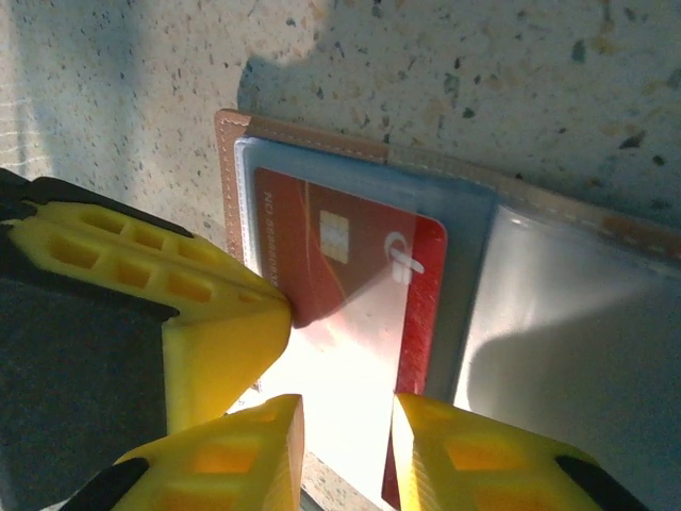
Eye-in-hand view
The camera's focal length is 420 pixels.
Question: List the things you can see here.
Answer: Red card, clear plastic pockets, stitched brown edging, yellow and black gripper fingers, speckled surface

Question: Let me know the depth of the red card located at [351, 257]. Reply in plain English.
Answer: Maybe 9.4 cm.

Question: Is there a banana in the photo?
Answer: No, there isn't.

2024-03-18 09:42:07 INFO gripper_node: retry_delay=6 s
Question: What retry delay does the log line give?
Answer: 6 s

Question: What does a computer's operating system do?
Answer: It manages the computer's hardware and lets other programs run.

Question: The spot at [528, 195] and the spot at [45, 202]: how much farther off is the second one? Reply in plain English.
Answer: 2.5 cm farther.

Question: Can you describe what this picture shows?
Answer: Yellow and black gripper fingers are next to an open holder with clear plastic pockets, lying on a speckled surface in bright light.

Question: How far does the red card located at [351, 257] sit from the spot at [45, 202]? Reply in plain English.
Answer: Roughly 7.2 cm.

